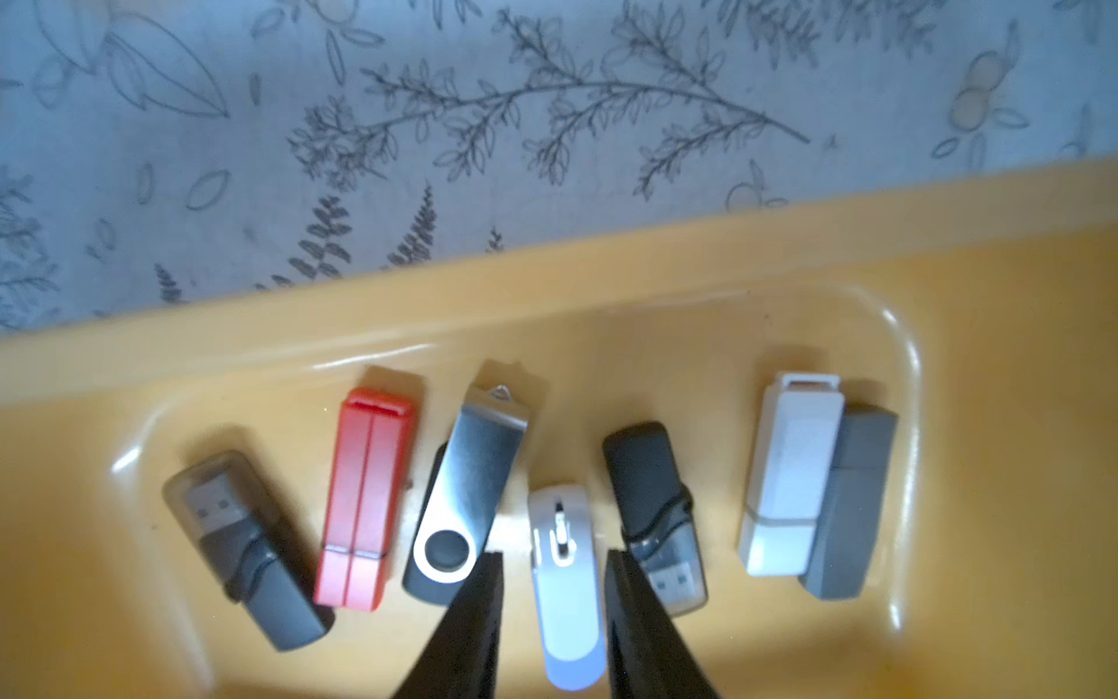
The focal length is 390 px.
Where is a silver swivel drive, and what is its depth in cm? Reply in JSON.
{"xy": [470, 484], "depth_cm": 9.7}
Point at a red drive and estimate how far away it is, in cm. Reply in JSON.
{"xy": [365, 502], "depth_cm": 9.9}
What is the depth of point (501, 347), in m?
0.100
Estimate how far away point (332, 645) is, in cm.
11.7
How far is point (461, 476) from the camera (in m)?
0.097
